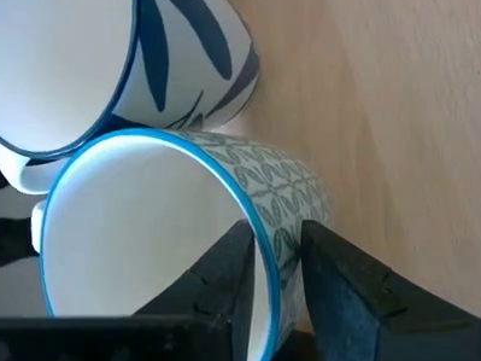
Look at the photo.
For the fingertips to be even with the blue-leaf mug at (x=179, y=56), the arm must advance 1 inch.
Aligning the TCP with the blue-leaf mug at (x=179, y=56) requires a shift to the left.
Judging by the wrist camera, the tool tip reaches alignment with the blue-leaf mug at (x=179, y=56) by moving up.
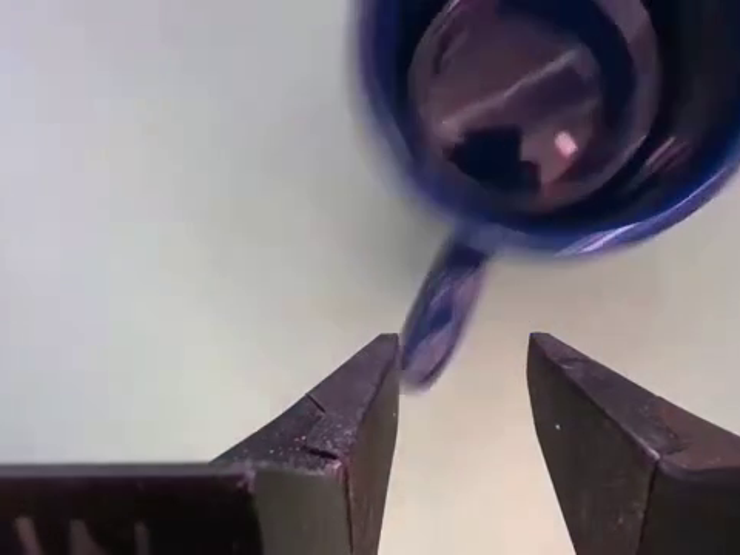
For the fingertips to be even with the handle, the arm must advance 2 inches.
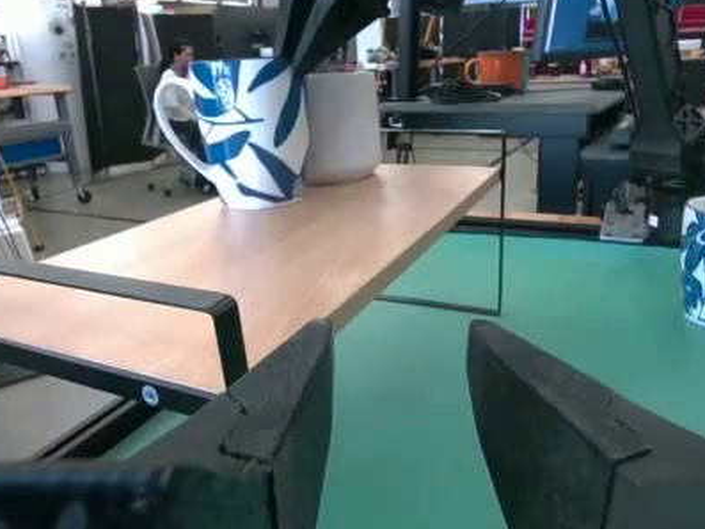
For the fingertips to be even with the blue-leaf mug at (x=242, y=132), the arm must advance 12 inches.
